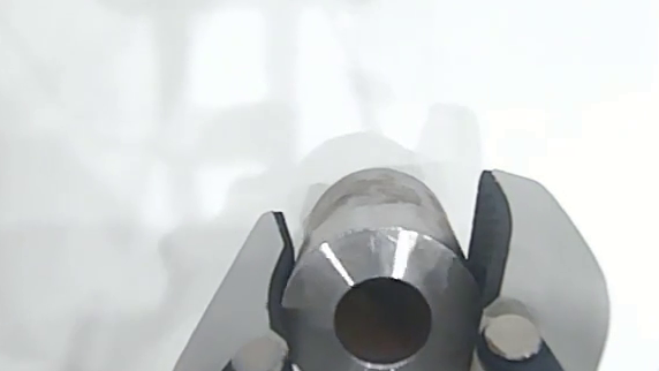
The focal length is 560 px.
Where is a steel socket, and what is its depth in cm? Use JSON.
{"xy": [377, 300], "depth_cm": 10.1}
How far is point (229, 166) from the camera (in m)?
0.143
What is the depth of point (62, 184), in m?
0.140
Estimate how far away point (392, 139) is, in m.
0.146
